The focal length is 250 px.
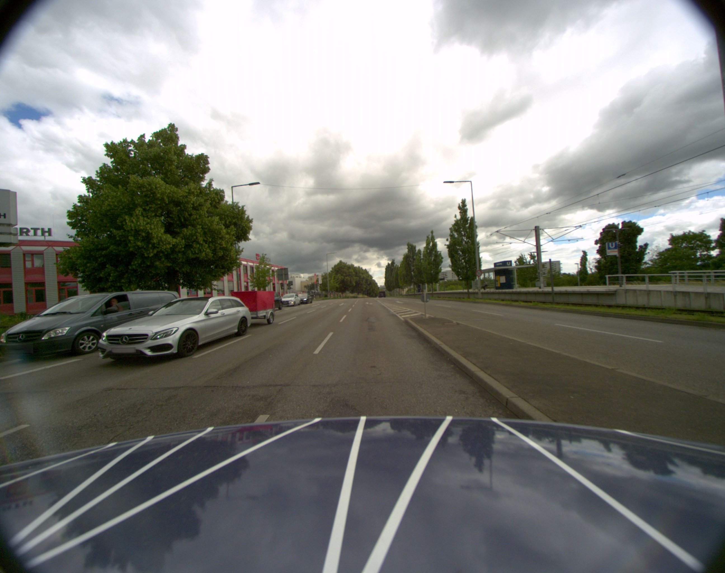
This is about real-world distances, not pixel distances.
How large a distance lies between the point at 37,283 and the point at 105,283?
21509mm

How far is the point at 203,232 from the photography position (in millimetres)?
14661

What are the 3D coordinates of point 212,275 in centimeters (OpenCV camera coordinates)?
(-1086, -98, 1823)

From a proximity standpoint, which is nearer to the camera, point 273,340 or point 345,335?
point 273,340

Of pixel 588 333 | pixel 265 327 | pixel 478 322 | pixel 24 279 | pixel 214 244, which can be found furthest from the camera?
pixel 24 279

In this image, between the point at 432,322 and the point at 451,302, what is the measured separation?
1517 cm

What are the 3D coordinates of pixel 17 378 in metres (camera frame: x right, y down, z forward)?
(-7.73, 1.98, 5.69)

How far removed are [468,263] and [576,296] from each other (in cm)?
887

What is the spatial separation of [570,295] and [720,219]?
28154 millimetres

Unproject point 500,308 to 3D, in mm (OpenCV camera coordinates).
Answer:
(9035, 1256, 16826)

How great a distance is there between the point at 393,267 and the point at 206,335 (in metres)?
70.0

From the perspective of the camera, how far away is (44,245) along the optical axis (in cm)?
2514

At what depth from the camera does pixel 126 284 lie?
1330 cm

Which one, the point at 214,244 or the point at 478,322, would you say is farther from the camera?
the point at 214,244

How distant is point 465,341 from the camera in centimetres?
689

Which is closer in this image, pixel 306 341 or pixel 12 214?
pixel 306 341

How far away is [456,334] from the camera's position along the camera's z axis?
789 centimetres

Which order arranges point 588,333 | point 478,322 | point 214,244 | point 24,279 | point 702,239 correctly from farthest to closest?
1. point 702,239
2. point 24,279
3. point 214,244
4. point 478,322
5. point 588,333

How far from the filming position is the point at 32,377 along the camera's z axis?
5631 mm

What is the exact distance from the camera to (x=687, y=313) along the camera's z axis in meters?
12.2

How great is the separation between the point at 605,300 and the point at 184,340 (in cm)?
2385

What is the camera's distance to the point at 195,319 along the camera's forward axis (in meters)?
7.04

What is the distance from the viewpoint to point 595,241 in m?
42.6
